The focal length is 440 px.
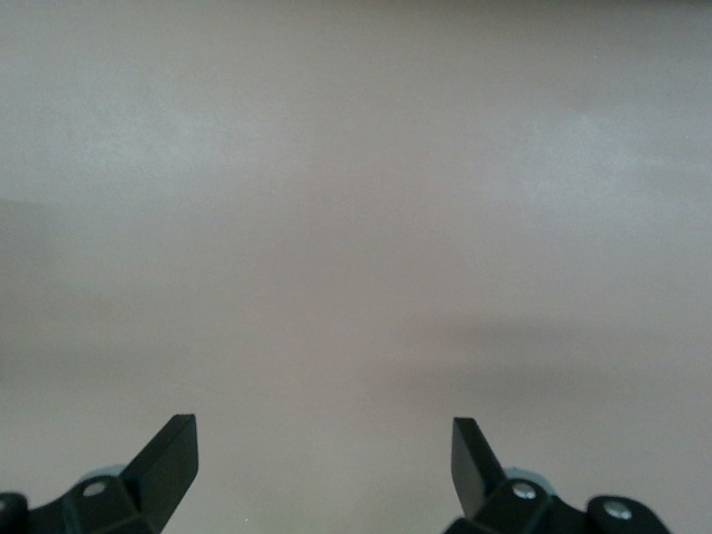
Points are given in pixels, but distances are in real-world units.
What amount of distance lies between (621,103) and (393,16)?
332 mm

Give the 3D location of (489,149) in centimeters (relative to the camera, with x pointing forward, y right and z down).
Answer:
(58.5, 18.0, -15.8)

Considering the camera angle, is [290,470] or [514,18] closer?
[514,18]

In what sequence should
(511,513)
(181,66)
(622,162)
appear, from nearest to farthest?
(511,513), (181,66), (622,162)

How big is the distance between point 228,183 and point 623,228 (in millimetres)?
552

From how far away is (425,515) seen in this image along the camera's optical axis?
0.650 meters

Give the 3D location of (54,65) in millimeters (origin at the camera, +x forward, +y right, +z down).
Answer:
(547, -381, -254)

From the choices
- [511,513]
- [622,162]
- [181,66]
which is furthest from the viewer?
[622,162]

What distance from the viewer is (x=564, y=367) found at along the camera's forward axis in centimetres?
63.0

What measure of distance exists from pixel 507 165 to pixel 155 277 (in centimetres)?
50.1

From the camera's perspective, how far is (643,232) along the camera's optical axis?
610mm

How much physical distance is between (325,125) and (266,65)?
4.17 inches

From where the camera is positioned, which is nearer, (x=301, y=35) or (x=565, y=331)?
(x=301, y=35)

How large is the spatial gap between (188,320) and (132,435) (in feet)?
0.623

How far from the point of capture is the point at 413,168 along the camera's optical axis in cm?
58.4

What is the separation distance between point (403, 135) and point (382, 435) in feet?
1.396

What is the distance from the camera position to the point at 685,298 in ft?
2.051

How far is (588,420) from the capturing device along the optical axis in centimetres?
64.2

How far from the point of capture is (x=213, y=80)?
1.830ft

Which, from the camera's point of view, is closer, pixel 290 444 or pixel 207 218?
pixel 207 218

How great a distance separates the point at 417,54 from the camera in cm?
56.5

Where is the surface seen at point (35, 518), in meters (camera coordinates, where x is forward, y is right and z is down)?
(0.102, -0.076, 0.060)

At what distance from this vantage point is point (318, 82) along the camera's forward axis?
22.21 inches
